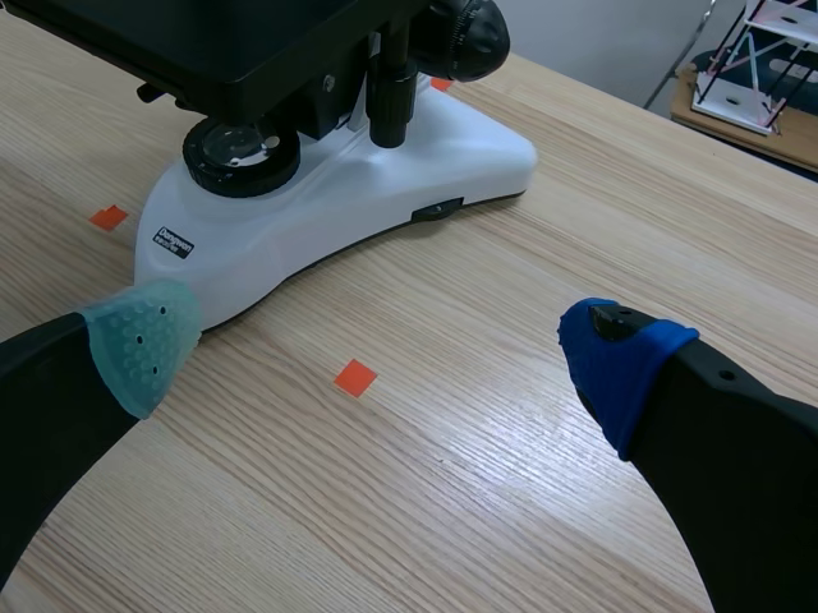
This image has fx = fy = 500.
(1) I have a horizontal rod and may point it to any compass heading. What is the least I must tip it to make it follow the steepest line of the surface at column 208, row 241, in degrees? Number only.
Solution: 17
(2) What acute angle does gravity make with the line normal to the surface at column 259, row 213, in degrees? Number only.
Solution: 32
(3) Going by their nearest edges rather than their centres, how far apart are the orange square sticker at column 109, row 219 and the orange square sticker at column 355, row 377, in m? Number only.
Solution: 0.197
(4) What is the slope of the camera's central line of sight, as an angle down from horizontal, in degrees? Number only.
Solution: 58
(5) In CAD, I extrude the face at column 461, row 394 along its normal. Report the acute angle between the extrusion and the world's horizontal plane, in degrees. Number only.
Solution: 90
